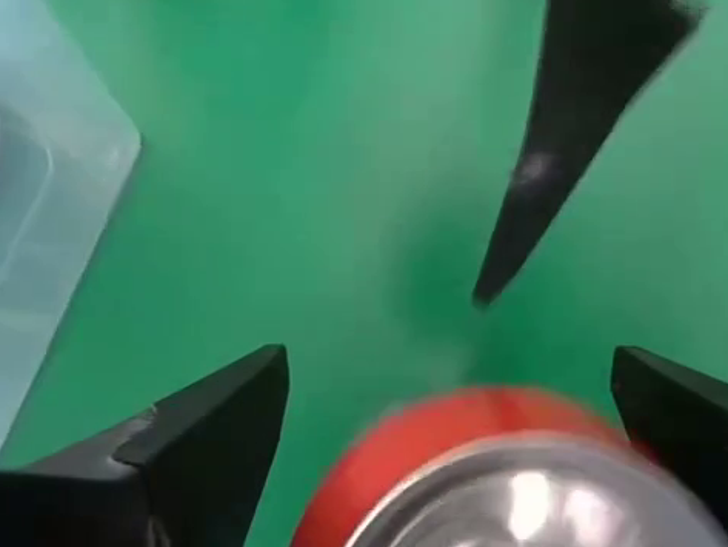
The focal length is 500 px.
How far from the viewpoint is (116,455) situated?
6.3 cm

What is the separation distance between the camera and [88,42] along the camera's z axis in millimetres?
208

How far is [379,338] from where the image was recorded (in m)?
0.178

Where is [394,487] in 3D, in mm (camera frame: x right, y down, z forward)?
(4, 27, 61)

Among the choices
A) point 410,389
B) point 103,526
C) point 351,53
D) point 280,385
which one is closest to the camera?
point 103,526

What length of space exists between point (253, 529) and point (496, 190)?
0.148 metres

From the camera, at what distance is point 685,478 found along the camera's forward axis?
7.9cm

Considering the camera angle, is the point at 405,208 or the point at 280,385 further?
the point at 405,208

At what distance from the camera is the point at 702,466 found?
74 millimetres

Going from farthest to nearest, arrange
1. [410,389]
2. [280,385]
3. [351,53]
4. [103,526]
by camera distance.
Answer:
[351,53], [410,389], [280,385], [103,526]

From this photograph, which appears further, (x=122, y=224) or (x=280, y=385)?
(x=122, y=224)

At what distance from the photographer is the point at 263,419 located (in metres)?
0.093

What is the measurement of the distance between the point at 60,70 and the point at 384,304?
0.157 m

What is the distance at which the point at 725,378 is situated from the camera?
0.172 metres

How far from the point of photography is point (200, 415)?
73mm

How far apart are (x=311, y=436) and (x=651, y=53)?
147 mm

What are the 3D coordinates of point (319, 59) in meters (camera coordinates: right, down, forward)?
(-0.018, -0.087, 0.205)

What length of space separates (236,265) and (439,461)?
0.138 metres

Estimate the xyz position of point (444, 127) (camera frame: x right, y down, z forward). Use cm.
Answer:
(3.2, -5.8, 19.6)

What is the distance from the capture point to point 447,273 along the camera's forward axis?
0.601ft

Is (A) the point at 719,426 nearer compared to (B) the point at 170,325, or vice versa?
(A) the point at 719,426

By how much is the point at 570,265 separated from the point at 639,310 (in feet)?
0.101

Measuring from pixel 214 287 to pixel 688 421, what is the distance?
15.2cm
